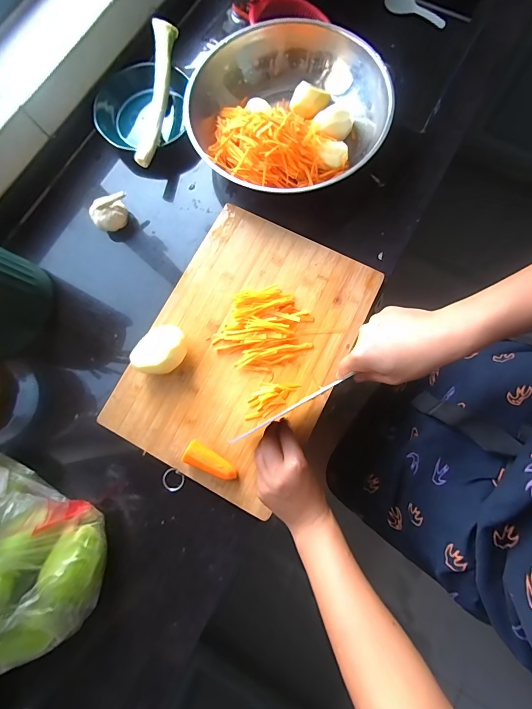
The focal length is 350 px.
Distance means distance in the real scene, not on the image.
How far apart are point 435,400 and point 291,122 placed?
46.3 centimetres

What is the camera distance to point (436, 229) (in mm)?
1422

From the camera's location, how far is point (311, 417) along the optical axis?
47.1 cm

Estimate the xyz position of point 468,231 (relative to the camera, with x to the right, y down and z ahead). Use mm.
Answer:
(881, -537, 1378)

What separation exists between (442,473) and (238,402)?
26.9 cm

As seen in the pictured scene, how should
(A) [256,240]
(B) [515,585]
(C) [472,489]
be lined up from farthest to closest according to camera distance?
(A) [256,240]
(C) [472,489]
(B) [515,585]

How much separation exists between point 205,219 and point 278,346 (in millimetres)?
251

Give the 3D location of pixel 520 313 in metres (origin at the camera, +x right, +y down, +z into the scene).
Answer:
(0.225, -0.037, 0.281)

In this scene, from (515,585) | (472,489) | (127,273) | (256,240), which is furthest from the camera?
(127,273)

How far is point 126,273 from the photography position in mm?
582

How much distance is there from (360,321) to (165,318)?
0.925 feet

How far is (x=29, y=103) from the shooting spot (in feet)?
1.788

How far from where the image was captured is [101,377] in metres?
0.840

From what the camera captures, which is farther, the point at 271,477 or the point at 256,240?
the point at 256,240

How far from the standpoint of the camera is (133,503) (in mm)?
664

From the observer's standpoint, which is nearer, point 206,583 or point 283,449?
point 283,449

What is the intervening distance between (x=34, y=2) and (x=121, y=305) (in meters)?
0.516

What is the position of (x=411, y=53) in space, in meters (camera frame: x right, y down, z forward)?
(0.387, -0.799, 0.825)

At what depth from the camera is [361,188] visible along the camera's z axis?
0.529 meters

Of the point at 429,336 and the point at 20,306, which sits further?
the point at 20,306

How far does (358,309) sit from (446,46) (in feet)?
2.857

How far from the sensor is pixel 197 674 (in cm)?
90.4

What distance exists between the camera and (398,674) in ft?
0.996
